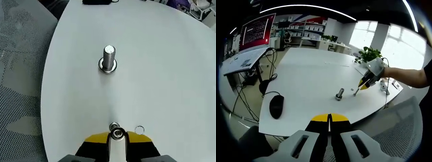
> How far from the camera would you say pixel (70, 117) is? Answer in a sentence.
The distance from the camera to pixel (70, 117) is 180 millimeters.
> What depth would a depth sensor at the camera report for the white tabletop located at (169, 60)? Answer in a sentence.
The depth of the white tabletop located at (169, 60) is 237 millimeters.
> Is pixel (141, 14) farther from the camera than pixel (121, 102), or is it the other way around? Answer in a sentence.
Of pixel (141, 14) and pixel (121, 102), the camera is farther from pixel (141, 14).
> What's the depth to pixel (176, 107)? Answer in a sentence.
The depth at pixel (176, 107) is 196 millimeters.
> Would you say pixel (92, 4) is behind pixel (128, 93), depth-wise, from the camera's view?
Yes.
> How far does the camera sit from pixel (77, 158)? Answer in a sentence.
The picture puts pixel (77, 158) at a depth of 55 millimeters.
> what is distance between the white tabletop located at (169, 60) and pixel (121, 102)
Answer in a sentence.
The segment joining the white tabletop located at (169, 60) and pixel (121, 102) has a length of 181 millimeters.
